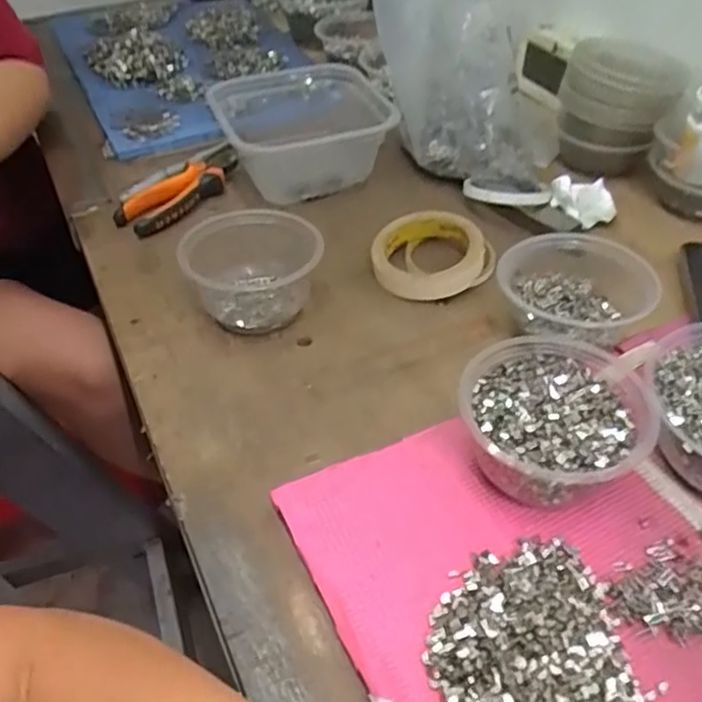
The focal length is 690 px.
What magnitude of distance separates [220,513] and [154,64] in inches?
27.12

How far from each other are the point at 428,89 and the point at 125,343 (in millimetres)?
418

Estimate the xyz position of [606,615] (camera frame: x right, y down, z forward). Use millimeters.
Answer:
(141, 145, 377)

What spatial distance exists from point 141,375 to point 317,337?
14.2 cm

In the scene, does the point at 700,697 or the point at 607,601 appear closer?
the point at 700,697

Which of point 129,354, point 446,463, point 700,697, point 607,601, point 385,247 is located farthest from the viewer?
point 385,247

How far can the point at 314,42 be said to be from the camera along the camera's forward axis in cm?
94.8

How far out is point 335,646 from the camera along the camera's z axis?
38.4 cm

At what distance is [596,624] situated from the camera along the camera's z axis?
14.67 inches

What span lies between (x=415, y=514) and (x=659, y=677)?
15.6 cm

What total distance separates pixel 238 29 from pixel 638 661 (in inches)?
38.49

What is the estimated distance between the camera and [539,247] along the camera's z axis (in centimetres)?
55.8

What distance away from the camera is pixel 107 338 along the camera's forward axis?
74.2 cm

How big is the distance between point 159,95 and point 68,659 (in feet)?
2.406

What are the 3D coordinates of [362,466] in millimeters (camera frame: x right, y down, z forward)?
(8, 78, 461)

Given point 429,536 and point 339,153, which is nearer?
point 429,536

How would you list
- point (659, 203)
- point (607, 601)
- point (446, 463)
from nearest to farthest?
1. point (607, 601)
2. point (446, 463)
3. point (659, 203)

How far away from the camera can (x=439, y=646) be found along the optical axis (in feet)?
1.198

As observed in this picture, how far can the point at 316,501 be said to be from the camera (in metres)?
0.438

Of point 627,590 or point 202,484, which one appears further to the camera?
point 202,484

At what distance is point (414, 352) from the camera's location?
55.2cm

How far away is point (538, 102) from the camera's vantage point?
33.98 inches

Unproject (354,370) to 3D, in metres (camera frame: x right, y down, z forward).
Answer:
(0.003, 0.016, 0.540)
